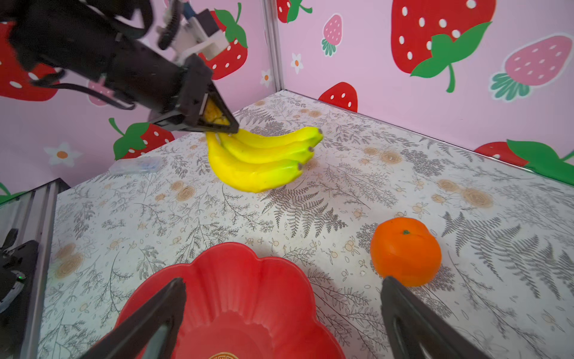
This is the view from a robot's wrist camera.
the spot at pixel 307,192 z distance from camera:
38 cm
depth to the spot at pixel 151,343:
8 cm
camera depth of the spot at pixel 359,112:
61 cm
